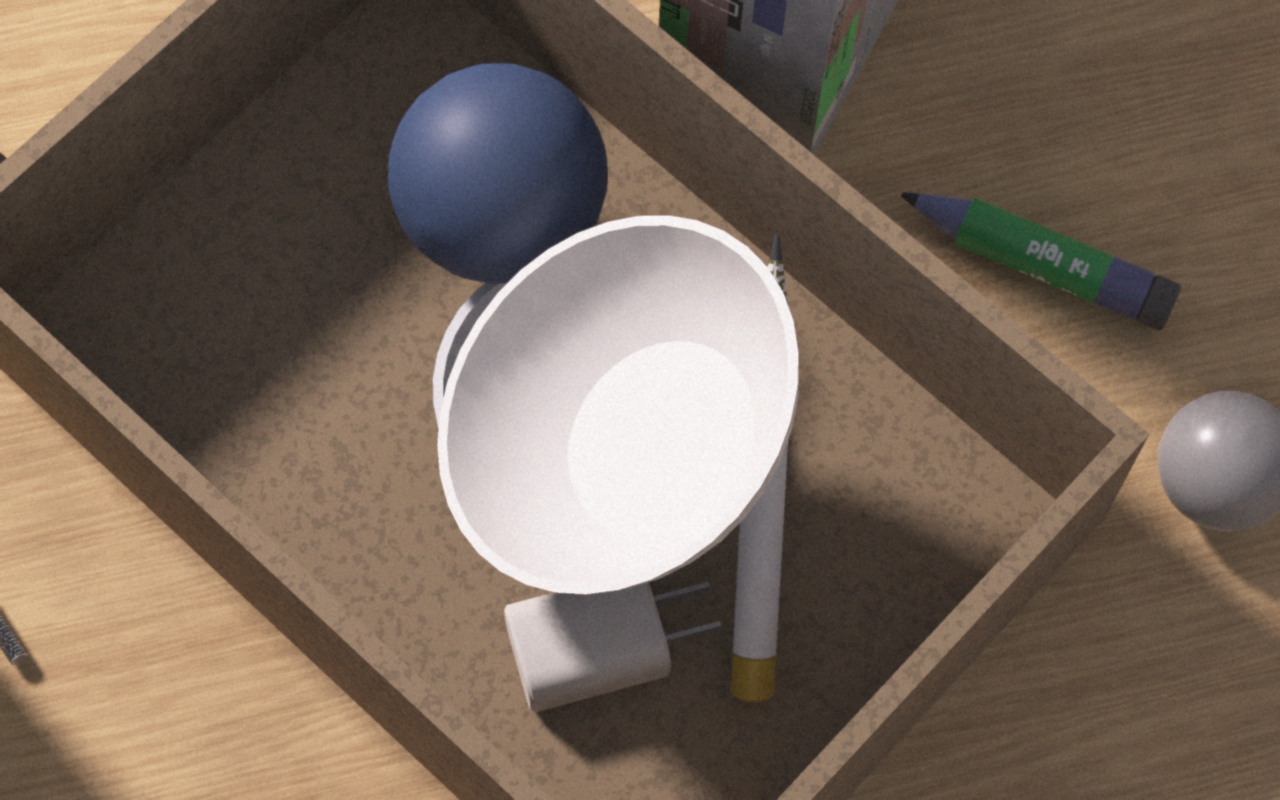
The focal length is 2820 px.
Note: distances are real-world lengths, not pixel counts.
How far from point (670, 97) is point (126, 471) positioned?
20.0 cm

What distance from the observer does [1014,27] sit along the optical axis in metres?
0.94

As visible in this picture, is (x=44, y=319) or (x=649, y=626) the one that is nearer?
(x=649, y=626)

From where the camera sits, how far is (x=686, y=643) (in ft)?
2.80

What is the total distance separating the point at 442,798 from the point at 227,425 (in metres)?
0.14

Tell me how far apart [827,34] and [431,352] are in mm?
161

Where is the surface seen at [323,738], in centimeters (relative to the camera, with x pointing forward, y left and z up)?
(84.5, 9.5, -10.1)

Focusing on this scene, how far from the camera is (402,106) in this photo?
918mm

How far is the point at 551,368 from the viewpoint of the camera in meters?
0.84

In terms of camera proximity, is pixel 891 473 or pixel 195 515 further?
pixel 891 473

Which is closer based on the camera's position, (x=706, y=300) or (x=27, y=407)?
(x=706, y=300)

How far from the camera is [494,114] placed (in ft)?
2.72

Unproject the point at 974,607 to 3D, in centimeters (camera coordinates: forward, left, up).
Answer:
(78.5, -9.3, -5.8)

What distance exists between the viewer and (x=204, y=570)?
0.86 m

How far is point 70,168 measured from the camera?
0.85 meters

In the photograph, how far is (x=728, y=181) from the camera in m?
0.88

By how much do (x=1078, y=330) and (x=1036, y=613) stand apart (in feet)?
0.31

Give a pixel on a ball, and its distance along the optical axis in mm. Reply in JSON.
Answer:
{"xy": [496, 170], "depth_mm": 824}
